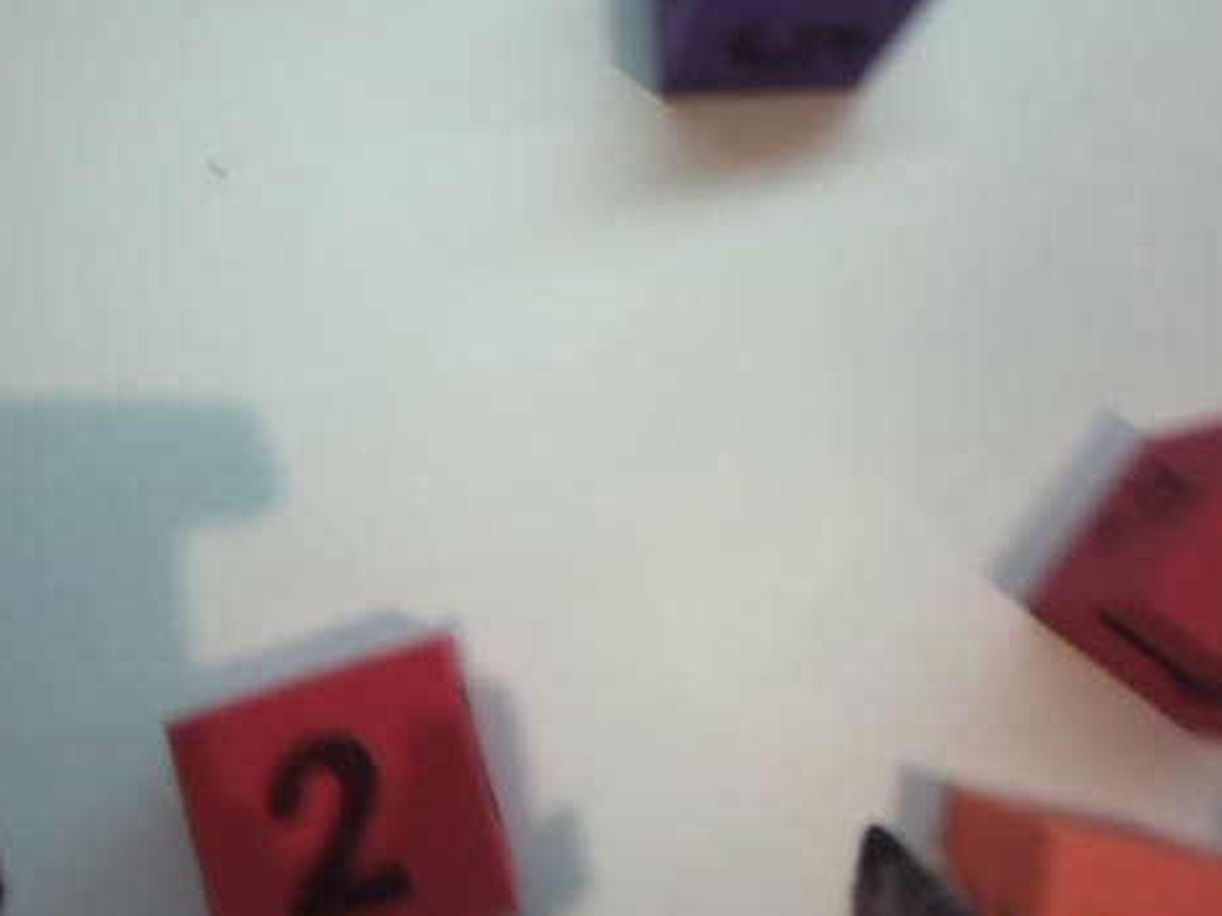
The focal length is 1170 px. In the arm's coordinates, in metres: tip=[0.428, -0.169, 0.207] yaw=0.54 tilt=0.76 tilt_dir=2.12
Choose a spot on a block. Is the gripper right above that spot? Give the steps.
Block: pixel (346, 834)
Going straight down, the gripper lands at: (475, 773)
Gap right in the image ≈ -0.023 m
Gap up in the image ≈ -0.011 m
Image right, in the arm's axes = (cos(yaw), sin(yaw)) = (cos(0.54), sin(0.54)) = (0.858, 0.514)
Image up, in the arm's axes = (-sin(yaw), cos(yaw)) = (-0.514, 0.858)
Move = gap right × image right + gap up × image up = -0.023 × (0.858, 0.514) + (-0.011) × (-0.514, 0.858) = (-0.014, -0.021) m
New position = tip + move = (0.428, -0.169) + (-0.014, -0.021) = (0.414, -0.190) m
Distance to move = √((-0.014)² + (-0.021)²) = 0.025 m
Lined up (within 0.02 m)? 0.025 ≥ 0.02, so no
